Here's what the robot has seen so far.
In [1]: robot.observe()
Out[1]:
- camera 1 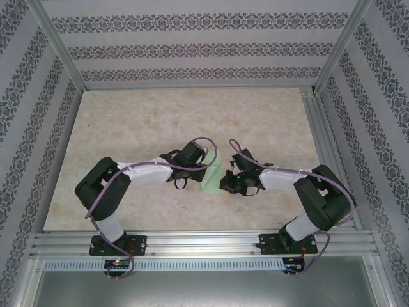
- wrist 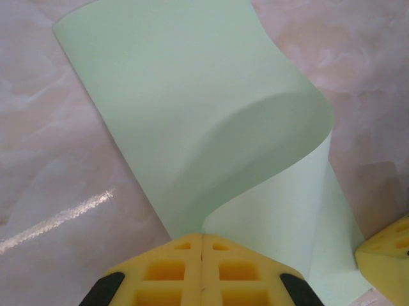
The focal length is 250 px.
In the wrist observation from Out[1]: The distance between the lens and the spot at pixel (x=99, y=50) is 11.4 centimeters.
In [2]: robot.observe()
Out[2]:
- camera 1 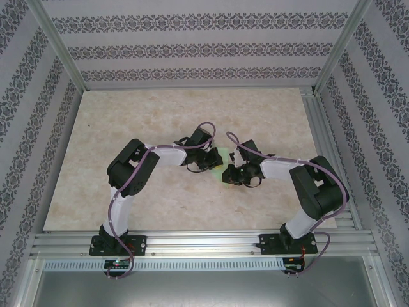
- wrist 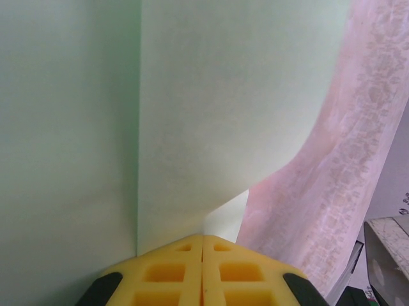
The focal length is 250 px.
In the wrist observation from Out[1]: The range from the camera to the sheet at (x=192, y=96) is 12.3 centimeters.
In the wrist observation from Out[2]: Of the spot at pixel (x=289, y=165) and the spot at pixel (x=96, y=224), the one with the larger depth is the spot at pixel (x=289, y=165).
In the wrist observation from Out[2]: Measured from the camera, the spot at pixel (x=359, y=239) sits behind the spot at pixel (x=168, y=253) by 46.9 centimeters.
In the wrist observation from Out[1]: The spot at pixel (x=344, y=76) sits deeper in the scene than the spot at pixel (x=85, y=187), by 3.3 centimeters.
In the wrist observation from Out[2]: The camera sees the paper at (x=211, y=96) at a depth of 7.6 centimeters.
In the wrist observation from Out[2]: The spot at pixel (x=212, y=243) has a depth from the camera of 8.2 centimeters.
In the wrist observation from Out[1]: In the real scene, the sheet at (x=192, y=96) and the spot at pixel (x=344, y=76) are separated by 9.1 centimeters, point to point.
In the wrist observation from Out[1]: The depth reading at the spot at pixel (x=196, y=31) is 12.5 centimeters.
